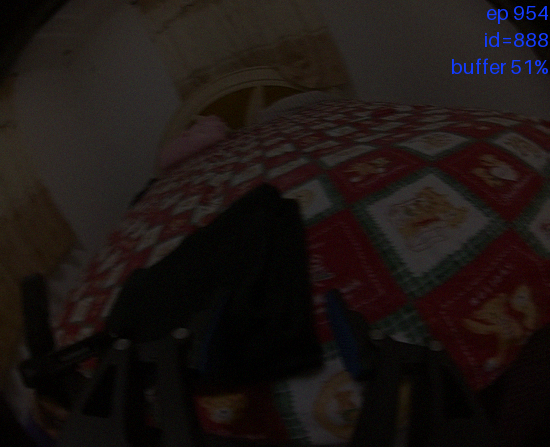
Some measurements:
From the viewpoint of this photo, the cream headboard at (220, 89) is 57 inches away.
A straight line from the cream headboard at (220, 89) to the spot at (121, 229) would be 57 inches long.
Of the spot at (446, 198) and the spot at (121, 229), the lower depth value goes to the spot at (446, 198).
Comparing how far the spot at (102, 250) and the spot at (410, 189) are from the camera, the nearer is the spot at (410, 189).
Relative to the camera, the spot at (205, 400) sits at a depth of 5 inches.
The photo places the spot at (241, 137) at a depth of 47 inches.
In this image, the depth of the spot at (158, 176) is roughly 73 inches.
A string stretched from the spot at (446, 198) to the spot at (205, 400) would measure 9 inches.
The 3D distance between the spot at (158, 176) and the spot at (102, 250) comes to 58 inches.
